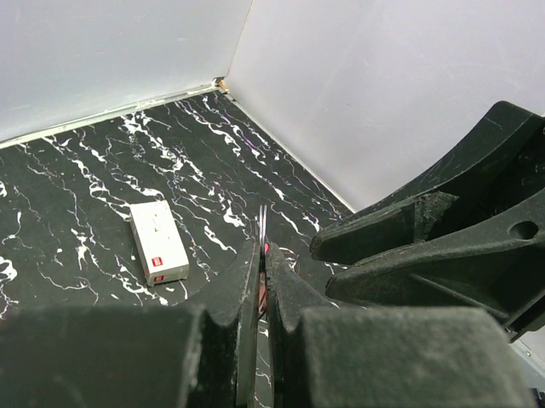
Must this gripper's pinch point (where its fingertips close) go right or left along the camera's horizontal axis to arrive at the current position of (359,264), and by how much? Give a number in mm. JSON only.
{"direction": "right", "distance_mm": 43}

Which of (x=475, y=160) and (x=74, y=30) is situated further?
(x=74, y=30)

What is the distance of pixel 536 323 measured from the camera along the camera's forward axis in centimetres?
15.3

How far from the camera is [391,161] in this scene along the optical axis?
0.649 meters

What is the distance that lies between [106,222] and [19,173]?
5.61 inches

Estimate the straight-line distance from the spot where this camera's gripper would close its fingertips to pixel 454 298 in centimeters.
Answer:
9.2

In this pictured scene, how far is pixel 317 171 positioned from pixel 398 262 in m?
0.621

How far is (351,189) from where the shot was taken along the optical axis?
730mm

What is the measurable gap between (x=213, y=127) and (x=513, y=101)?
1.708 feet

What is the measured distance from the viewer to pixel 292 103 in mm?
735

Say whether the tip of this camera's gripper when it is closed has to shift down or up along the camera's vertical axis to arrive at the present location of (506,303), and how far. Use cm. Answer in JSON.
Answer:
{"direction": "down", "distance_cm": 2.5}

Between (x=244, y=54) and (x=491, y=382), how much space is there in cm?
82.7

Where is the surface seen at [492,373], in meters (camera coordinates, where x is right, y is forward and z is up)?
(0.021, 0.030, -0.015)

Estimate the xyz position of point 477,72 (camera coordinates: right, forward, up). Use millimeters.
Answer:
(324, 506, 205)

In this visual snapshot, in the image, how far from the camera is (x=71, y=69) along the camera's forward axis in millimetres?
520

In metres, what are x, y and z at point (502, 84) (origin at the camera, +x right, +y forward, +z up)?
(0.354, 0.494, 0.182)

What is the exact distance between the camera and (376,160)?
2.187 ft

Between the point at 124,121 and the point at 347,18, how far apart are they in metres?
0.444

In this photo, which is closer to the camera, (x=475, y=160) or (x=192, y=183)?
(x=475, y=160)

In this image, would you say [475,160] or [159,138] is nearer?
[475,160]

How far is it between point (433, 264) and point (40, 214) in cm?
48.5

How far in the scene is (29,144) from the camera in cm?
50.6

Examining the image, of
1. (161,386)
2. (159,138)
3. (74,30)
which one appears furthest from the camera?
(159,138)

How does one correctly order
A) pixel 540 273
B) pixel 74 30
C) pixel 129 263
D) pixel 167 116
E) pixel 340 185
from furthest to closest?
pixel 340 185 > pixel 167 116 > pixel 74 30 > pixel 129 263 > pixel 540 273

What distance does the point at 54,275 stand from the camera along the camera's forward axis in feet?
1.331

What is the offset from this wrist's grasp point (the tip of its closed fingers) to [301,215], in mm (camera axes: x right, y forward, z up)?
(67, 483, 1)

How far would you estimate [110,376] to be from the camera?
1.17 inches
